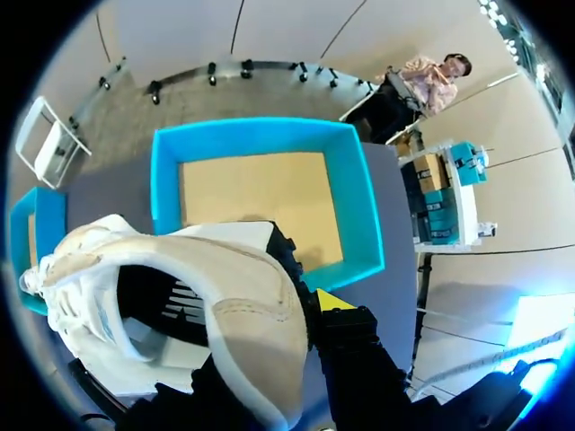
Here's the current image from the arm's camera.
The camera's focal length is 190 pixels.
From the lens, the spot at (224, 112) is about one hundred fifteen centimetres away.
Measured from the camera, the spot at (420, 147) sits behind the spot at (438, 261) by thirty-nine centimetres.
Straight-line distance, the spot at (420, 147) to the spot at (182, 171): two hundred fifty-three centimetres.
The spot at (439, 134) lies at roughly one hundred sixty-two centimetres from the camera.
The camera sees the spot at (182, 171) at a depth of thirty-four centimetres.
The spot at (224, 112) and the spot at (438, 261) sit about two hundred thirty-six centimetres from each other.
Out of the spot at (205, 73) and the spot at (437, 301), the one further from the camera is the spot at (437, 301).
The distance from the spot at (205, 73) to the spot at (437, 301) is three hundred ten centimetres.
